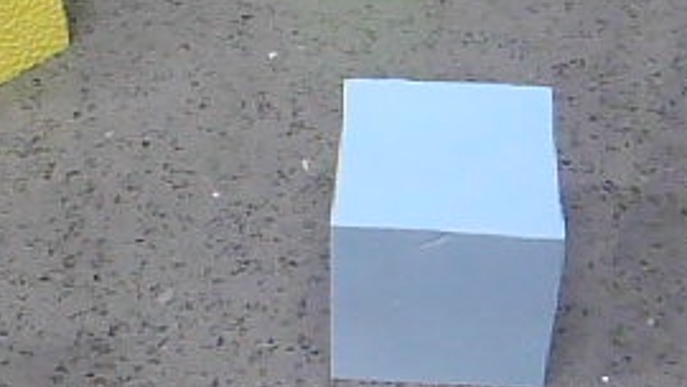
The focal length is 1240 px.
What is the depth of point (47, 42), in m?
0.458
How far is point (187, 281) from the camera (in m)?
0.377
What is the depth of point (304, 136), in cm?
42.9
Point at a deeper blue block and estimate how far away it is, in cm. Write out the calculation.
Pixel: (446, 212)
Endpoints: (440, 383), (454, 83)
Size in the image = √((454 − 440)² + (383 − 83)²) = 300 px
Actual size ≈ 8.3 cm
Distance = focal length × actual size / size in the image = 1240 × 8.3 / 300 = 34.3 cm
